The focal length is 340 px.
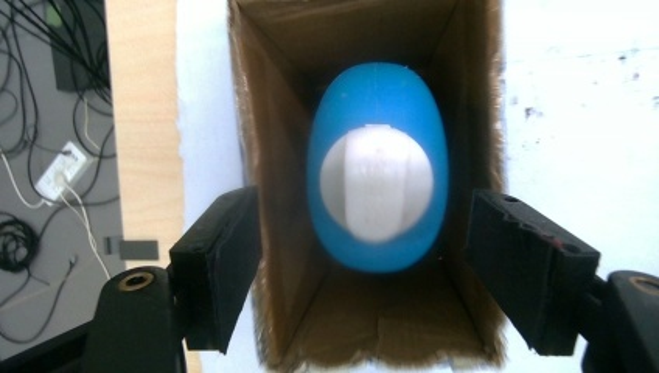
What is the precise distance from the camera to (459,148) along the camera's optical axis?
159mm

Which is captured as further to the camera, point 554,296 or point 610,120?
point 610,120

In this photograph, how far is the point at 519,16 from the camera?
0.869 feet

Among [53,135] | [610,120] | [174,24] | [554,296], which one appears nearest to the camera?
[554,296]

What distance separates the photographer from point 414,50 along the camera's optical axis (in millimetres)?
208

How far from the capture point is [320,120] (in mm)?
132

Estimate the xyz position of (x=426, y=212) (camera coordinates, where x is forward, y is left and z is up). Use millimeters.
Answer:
(104, -30, -8)

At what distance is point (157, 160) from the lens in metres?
0.342

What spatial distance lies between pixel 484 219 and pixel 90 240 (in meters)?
1.352

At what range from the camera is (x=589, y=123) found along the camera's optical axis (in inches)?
10.27

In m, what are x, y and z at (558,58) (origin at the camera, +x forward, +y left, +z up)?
(0.262, -0.179, 0.101)

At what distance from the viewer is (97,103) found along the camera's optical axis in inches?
42.87

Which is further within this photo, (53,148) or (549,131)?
(53,148)

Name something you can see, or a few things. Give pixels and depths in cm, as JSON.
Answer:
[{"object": "power strip", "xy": [59, 176], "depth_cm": 113.7}, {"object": "blue bottle", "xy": [378, 97], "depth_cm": 12.2}, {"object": "white cap", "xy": [376, 193], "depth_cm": 10.0}]

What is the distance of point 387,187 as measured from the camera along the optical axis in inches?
3.91

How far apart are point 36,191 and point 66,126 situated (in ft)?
0.852

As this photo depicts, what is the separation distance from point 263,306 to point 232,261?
0.070 metres

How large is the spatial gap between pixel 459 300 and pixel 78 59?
1315 mm
